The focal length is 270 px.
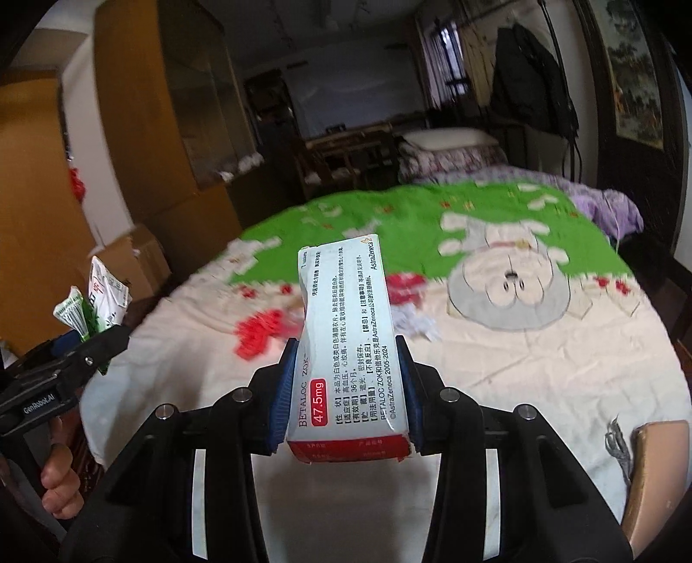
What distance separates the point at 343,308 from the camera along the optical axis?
4.37 inches

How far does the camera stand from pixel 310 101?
321.4 cm

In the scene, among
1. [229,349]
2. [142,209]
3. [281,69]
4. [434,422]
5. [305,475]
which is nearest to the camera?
[434,422]

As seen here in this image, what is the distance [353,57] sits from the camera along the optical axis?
114.43 inches

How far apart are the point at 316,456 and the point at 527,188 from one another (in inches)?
27.17

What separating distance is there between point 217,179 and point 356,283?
48.66 inches

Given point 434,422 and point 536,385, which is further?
point 536,385

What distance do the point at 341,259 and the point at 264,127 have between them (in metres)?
4.18

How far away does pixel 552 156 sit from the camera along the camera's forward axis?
1305 mm

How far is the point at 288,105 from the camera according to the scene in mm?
3260

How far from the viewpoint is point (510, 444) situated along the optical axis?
55 millimetres

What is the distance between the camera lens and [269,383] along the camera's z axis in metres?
0.08

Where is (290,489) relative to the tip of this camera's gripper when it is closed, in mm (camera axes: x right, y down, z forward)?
(-45, 130, 27)

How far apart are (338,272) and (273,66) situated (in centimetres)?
435.4

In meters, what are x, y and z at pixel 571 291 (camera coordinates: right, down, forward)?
(0.278, 0.018, 0.244)

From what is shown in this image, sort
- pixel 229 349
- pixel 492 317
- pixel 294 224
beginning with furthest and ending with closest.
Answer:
1. pixel 294 224
2. pixel 229 349
3. pixel 492 317

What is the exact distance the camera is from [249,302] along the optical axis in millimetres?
402

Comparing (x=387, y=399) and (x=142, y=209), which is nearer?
(x=387, y=399)

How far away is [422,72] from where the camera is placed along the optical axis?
281.8cm

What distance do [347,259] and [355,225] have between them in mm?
443

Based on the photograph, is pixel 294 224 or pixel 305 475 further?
pixel 294 224

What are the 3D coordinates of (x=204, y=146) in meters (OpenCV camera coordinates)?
(-0.656, -0.598, 0.991)

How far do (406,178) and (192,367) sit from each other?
190.3 cm

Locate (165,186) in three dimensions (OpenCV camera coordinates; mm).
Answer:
(-750, -371, 868)

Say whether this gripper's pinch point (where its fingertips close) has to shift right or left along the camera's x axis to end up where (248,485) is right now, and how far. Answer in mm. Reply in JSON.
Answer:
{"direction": "left", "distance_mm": 23}

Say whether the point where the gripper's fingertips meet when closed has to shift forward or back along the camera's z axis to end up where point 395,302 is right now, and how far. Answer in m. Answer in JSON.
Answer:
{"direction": "forward", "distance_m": 0.148}

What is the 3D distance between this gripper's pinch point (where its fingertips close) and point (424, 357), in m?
0.14
